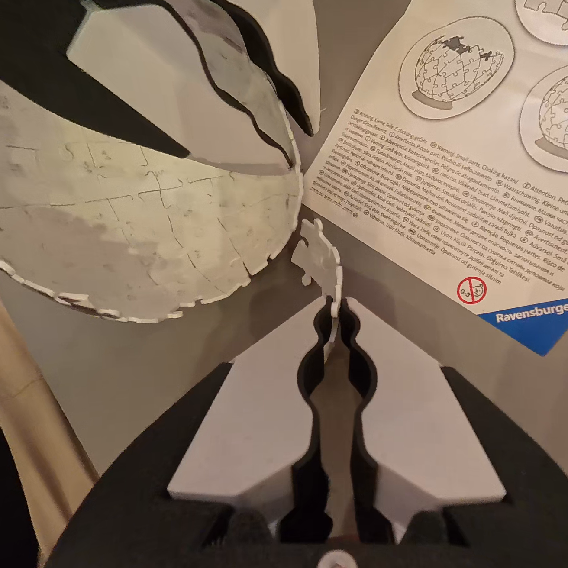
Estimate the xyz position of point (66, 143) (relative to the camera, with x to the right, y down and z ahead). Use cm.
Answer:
(-9.3, -5.8, 18.2)

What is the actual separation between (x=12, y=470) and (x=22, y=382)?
75 millimetres

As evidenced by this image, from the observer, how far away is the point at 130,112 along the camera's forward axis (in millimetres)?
120

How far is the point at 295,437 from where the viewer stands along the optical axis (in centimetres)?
7.1

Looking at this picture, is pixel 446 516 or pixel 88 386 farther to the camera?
pixel 88 386

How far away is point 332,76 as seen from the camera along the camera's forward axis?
0.683 feet

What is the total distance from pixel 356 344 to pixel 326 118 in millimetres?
148

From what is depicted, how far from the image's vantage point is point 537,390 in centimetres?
11.7

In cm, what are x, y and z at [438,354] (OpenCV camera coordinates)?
(6.8, 3.1, 14.1)

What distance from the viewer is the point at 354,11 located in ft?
0.69

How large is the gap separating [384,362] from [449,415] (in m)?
0.02

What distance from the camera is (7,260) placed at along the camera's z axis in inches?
5.58

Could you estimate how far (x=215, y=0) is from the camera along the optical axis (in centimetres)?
11.9

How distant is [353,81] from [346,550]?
21.3 centimetres

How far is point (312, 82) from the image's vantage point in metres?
0.15

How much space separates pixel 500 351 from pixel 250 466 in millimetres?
114

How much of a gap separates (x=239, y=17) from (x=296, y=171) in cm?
5.7

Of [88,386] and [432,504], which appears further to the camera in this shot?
[88,386]

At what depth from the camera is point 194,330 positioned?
22.5 cm

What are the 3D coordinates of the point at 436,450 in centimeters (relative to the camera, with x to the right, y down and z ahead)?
(3.2, 3.4, 6.4)
